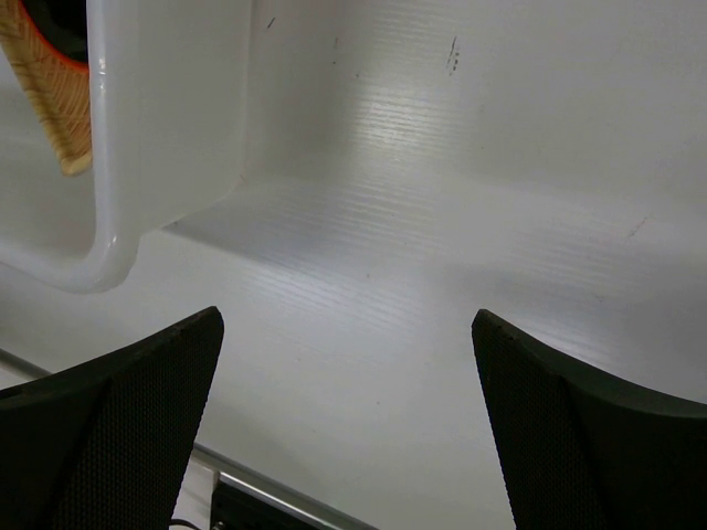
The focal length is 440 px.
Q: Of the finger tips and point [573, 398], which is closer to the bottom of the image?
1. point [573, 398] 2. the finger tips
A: 1.
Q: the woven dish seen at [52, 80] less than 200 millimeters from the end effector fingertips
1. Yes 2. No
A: 2.
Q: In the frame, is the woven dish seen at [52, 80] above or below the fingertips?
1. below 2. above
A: 2.
